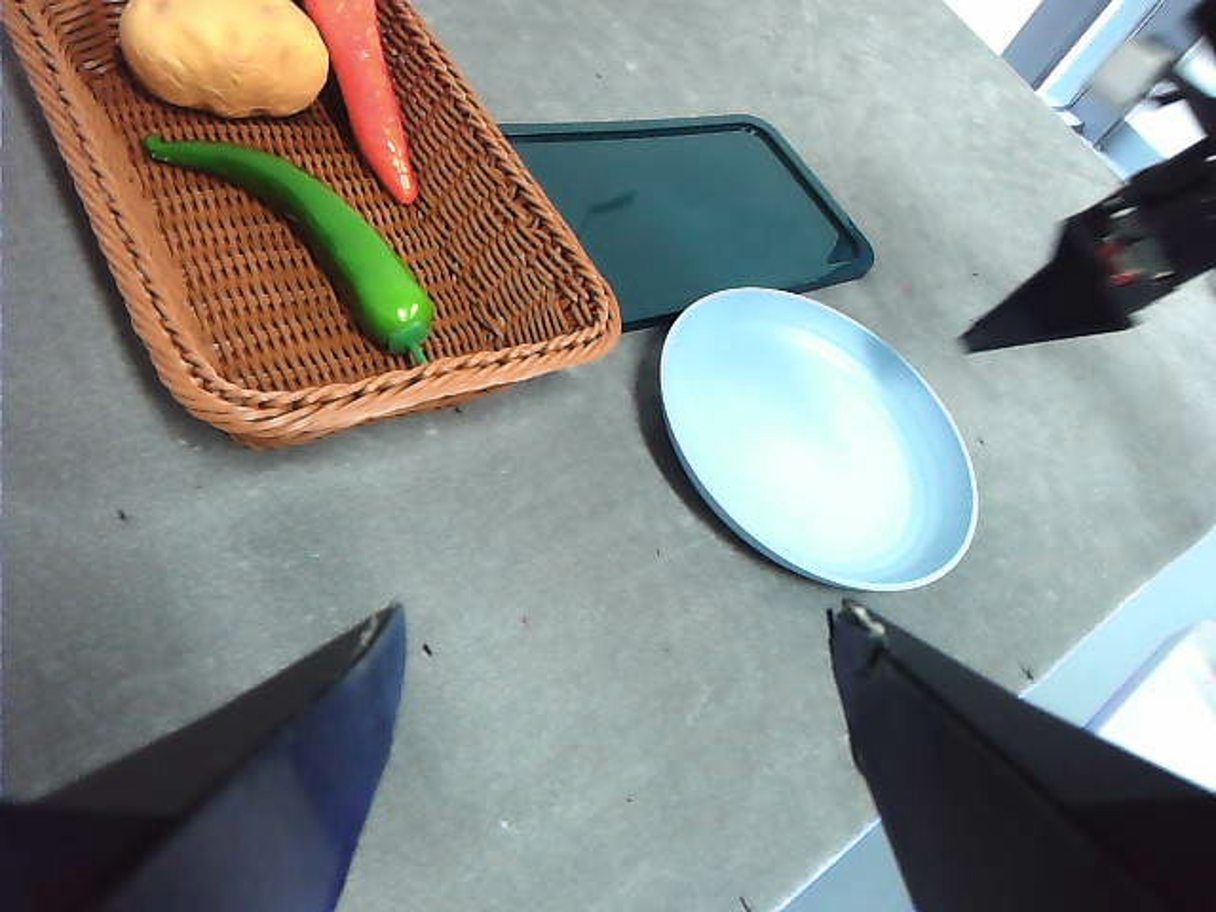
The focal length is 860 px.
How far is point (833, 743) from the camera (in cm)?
38.9
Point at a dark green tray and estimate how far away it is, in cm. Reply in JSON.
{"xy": [683, 204], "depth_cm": 57.0}
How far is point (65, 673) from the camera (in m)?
0.286
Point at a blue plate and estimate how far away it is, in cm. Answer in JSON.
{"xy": [816, 436], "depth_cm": 49.7}
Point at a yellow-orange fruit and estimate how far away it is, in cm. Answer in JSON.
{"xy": [225, 54], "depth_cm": 39.9}
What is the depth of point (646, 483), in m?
0.430
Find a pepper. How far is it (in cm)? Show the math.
Location: (314, 225)
Edges: (203, 141), (432, 329)
Apparent size = √((432 - 203)² + (329 - 141)²) = 296 px
Physical size ≈ 14.0 cm
Depth = focal length · physical size / apparent size = 860 · 14.0 / 296 = 40.7 cm
